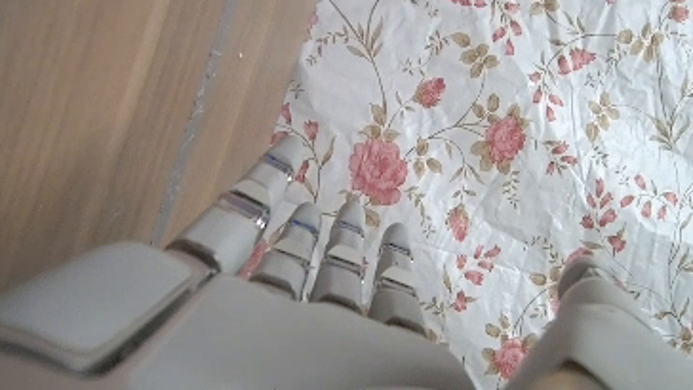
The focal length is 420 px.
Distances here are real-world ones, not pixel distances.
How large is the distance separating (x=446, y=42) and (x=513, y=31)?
0.095 metres

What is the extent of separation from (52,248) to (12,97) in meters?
0.065

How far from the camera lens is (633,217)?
57.4cm

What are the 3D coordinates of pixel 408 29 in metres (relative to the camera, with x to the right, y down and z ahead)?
(0.084, -0.202, 0.562)

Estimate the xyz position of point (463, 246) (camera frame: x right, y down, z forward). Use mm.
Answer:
(163, 66, 569)

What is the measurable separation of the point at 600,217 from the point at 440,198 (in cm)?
23.3

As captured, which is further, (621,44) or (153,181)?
(621,44)

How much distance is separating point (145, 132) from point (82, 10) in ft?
0.250

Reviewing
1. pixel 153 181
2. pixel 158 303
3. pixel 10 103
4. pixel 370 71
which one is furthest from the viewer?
pixel 370 71

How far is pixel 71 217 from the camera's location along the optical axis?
186 millimetres

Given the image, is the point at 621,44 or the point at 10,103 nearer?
the point at 10,103

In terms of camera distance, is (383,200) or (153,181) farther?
(383,200)

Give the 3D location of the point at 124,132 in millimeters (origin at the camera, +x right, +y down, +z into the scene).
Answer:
(-102, -26, 204)

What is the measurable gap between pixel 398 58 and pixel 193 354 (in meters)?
0.542

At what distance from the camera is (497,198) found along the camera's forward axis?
22.53 inches

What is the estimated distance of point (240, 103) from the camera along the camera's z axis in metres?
0.368

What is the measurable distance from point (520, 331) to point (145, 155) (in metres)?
0.529

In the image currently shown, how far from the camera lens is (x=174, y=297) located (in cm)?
7.3

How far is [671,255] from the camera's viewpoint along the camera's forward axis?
0.578m

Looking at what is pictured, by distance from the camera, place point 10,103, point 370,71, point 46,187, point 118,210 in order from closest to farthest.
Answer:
1. point 10,103
2. point 46,187
3. point 118,210
4. point 370,71

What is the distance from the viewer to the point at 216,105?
0.311 m

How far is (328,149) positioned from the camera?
557 mm

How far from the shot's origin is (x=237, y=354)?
0.217 ft
